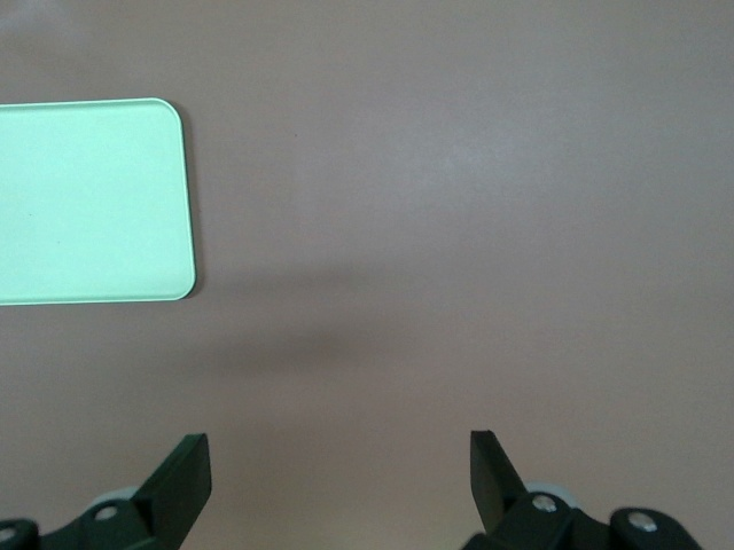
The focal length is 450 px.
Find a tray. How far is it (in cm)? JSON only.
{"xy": [95, 220], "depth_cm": 59.8}
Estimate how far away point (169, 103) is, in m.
0.57
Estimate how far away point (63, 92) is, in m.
0.58
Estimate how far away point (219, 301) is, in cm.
61.2
